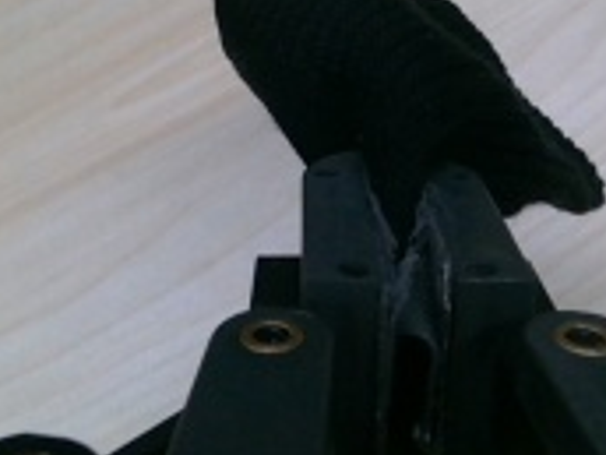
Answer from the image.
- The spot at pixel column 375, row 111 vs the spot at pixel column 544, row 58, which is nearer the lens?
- the spot at pixel column 375, row 111
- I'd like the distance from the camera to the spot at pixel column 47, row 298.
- 9.4 inches
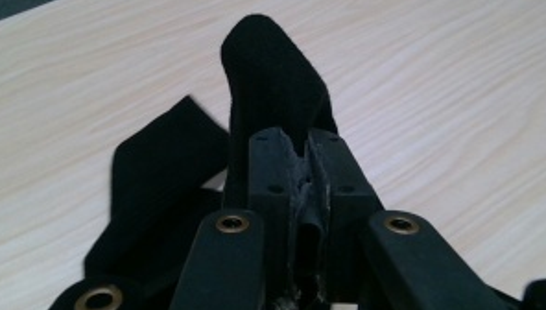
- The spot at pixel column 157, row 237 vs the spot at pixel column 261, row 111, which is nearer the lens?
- the spot at pixel column 261, row 111
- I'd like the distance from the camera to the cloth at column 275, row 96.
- 4.9 inches
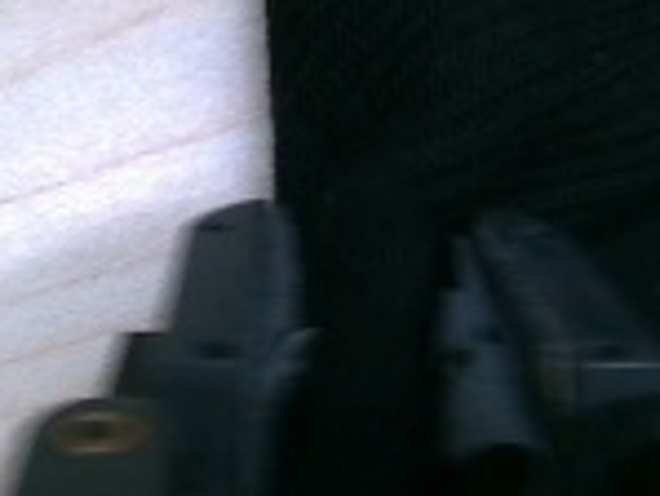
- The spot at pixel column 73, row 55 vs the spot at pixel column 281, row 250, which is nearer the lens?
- the spot at pixel column 281, row 250
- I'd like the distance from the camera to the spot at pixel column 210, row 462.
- 2.7 inches
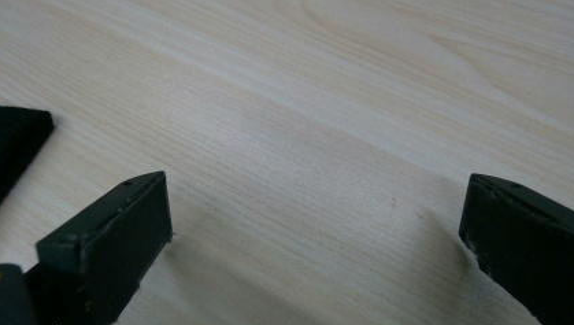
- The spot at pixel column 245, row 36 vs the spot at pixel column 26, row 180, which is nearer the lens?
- the spot at pixel column 26, row 180
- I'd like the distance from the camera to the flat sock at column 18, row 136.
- 4.4 inches
